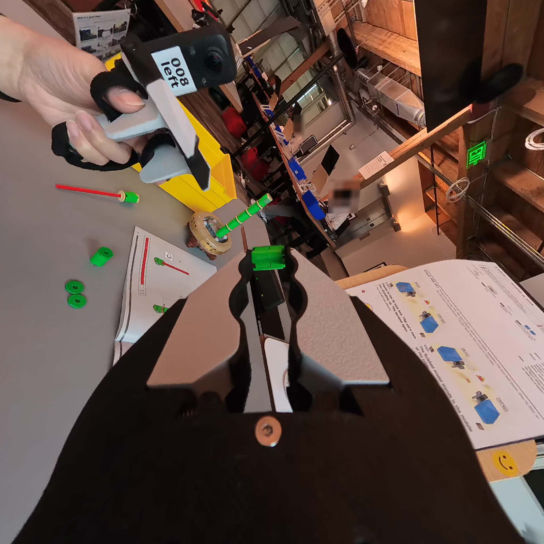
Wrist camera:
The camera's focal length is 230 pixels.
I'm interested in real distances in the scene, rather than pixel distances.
[request] Kindly provide the distance between pixel column 455, row 119 and pixel column 71, row 388.
[reply] 167.2in
[request] Tell me the distance from the viewpoint to pixel column 394, row 8.
[reply] 157.5in
[request] Can you estimate how far pixel column 538, row 347 is from pixel column 6, row 192?
[reply] 29.3in
[request] Which is farther from the spot the photo was taken from, pixel column 71, row 388 or pixel column 455, row 119?
[reply] pixel column 455, row 119
[request] Judging by depth only, is pixel column 89, row 229 nearer to the viewer than pixel column 6, row 192?
[reply] nope
[request] Guess how far pixel column 235, row 173 is from the lens.
[reply] 129.3in
[request] Give the depth of pixel column 538, row 347 relative to the camera.
[reply] 14.1in
